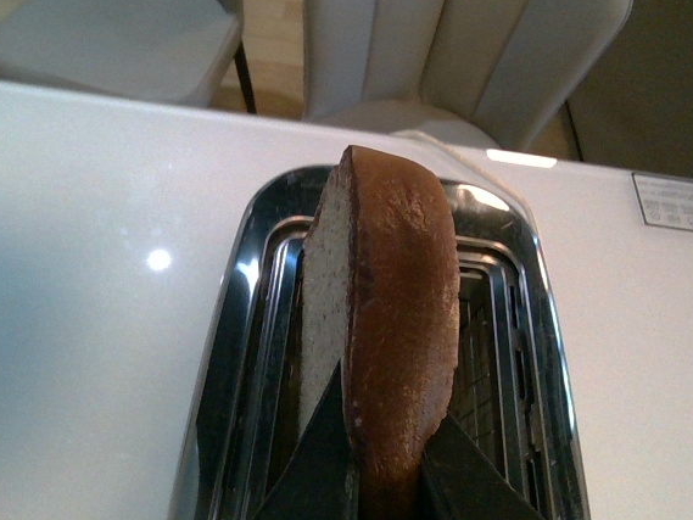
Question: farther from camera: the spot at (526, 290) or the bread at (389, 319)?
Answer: spot at (526, 290)

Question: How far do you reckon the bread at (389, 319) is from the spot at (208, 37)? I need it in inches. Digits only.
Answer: 43.1

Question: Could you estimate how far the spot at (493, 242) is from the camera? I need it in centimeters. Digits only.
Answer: 23.2

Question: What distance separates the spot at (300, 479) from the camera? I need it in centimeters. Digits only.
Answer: 6.5

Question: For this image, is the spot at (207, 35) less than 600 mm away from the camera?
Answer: No

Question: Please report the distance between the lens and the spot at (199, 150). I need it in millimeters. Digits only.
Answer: 491

